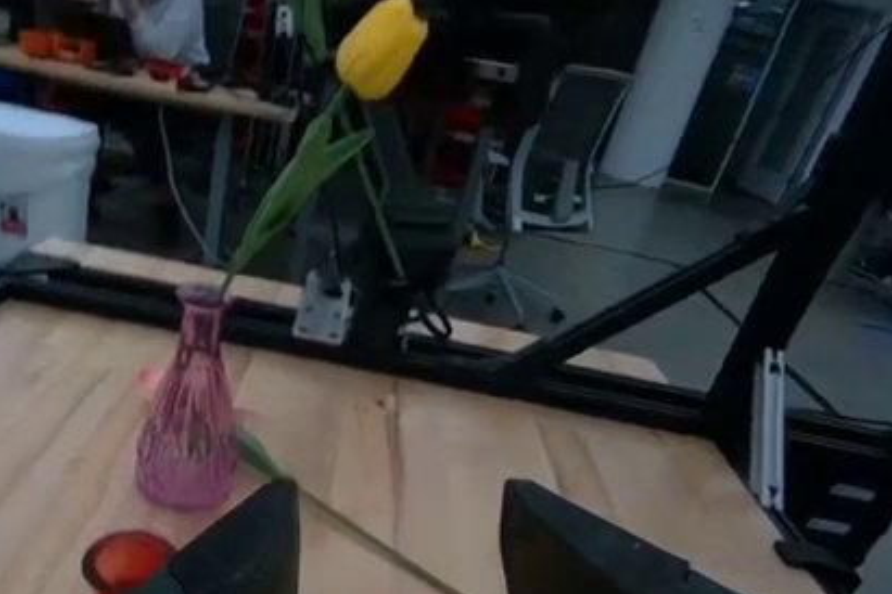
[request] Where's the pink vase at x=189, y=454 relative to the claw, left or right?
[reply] Left
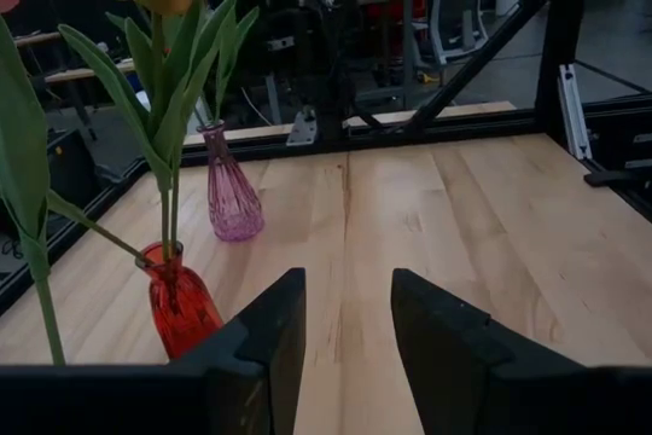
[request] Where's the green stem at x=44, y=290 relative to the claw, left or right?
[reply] Left
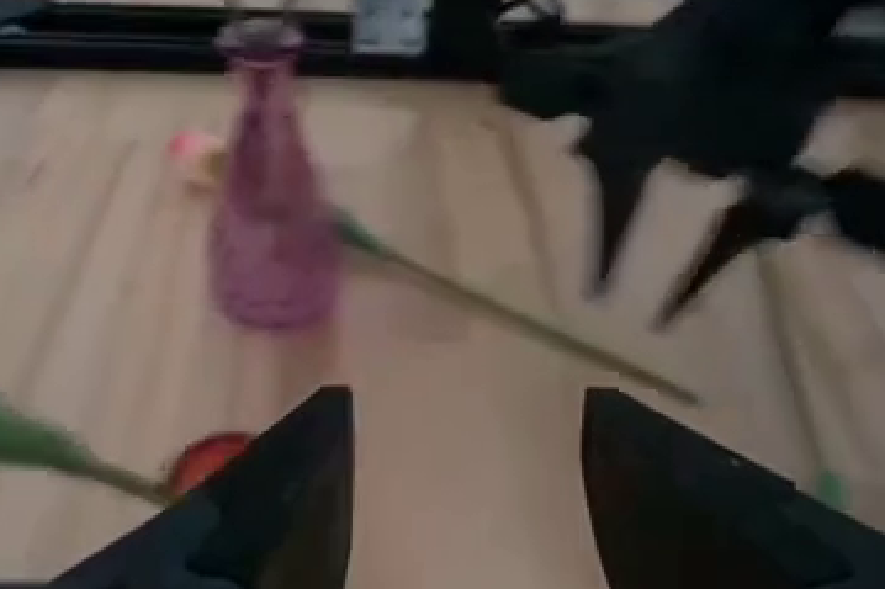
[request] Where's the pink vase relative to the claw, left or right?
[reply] Left
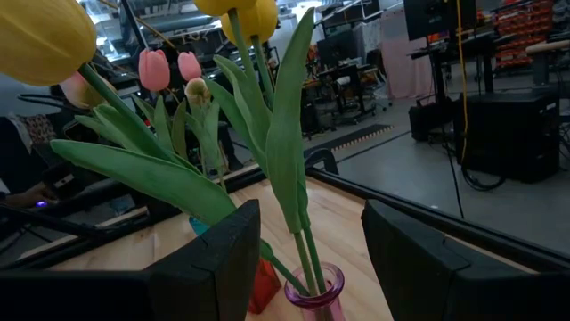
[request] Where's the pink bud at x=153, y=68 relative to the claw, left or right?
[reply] Left
